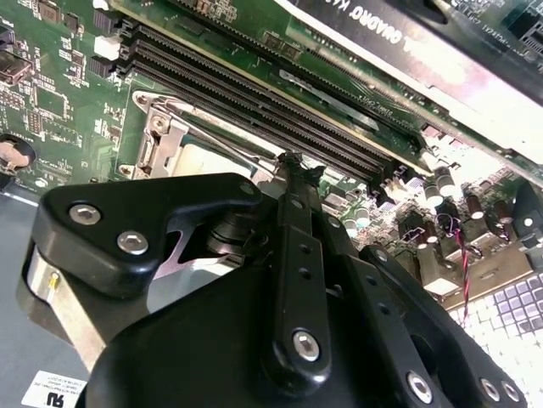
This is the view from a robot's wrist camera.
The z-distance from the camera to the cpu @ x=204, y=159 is 18 cm.
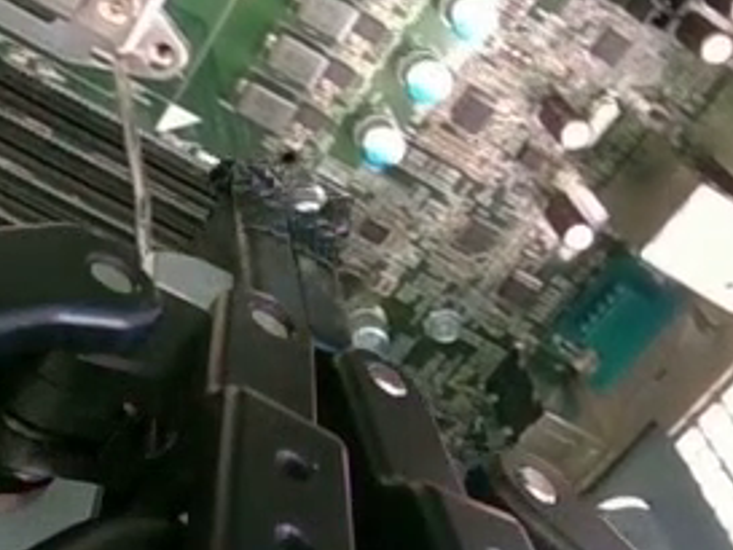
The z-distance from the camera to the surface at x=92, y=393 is 11 cm.
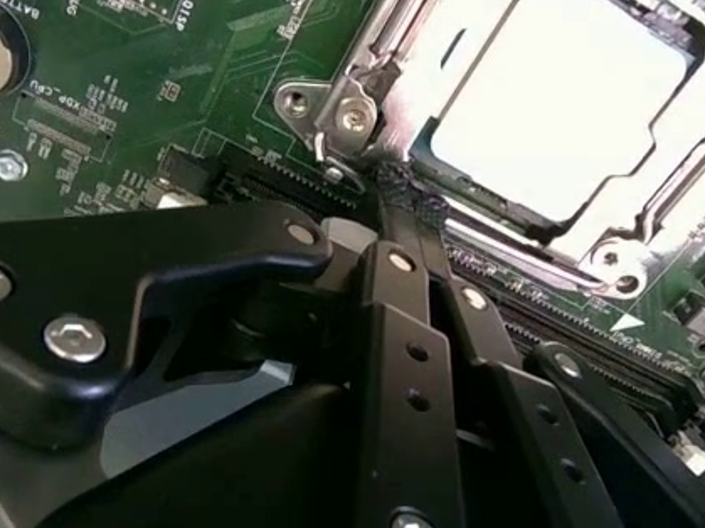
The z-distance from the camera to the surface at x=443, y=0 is 13 cm.
